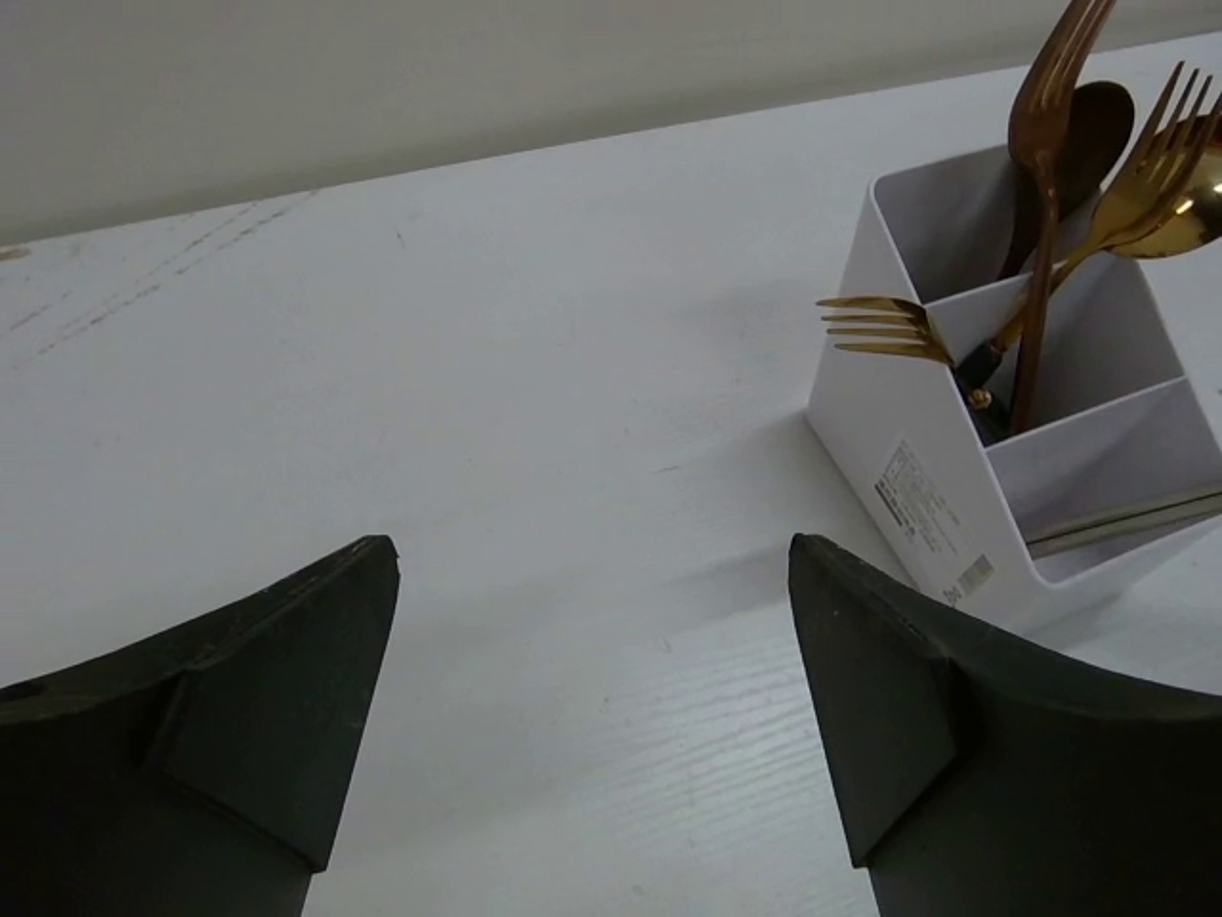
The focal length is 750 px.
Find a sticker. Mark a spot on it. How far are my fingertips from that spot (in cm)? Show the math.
Where the fingertips would meet: pixel (586, 550), depth ~ 14.9 cm
Sticker: pixel (940, 539), depth ~ 29.5 cm
Forward = object depth - fingertip depth = 29.5 - 14.9 = 14.6 cm
Right of the fingertips ~ 13.4 cm
Down from the fingertips ~ 1.2 cm
Total distance = sqrt(forward**2 + right**2 + down**2) = sqrt(14.6**2 + 13.4**2 + 1.2**2) = 19.9 cm
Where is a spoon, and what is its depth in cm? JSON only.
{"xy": [1100, 109], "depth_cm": 26.6}
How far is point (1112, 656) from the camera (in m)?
0.309
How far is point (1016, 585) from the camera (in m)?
0.260
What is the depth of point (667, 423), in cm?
37.6
